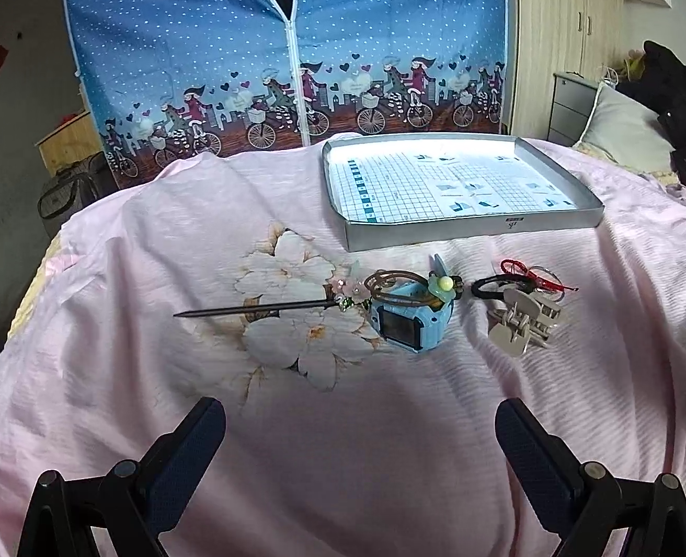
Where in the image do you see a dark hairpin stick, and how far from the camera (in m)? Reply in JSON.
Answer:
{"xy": [250, 310], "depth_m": 0.257}

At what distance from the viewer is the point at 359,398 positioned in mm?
197

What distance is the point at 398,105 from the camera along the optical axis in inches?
38.27

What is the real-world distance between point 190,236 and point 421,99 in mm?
951

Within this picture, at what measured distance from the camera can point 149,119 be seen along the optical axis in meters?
0.86

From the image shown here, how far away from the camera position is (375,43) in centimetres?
81.4

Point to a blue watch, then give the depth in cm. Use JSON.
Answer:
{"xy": [408, 324], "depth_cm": 22.7}

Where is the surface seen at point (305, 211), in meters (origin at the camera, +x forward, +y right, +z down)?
(0.381, -0.046, -0.081)

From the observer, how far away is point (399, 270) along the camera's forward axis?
0.968 feet

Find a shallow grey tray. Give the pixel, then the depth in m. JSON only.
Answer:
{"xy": [470, 228], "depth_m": 0.316}

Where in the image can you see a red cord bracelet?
[534, 276]

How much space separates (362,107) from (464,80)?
0.39m

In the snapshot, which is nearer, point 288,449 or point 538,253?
point 288,449

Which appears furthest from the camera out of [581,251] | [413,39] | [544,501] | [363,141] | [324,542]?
[413,39]

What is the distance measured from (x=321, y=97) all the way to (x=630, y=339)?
1022mm

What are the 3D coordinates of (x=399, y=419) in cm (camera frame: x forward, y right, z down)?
(17.7, 3.4, 8.4)

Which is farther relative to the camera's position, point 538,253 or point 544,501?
point 538,253

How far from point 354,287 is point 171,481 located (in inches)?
9.23

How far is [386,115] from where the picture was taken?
1.00 metres

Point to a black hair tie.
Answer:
(494,286)

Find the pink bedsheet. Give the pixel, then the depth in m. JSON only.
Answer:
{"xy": [355, 451], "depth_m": 0.161}

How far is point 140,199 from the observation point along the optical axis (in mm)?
412

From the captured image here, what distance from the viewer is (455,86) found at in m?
0.94
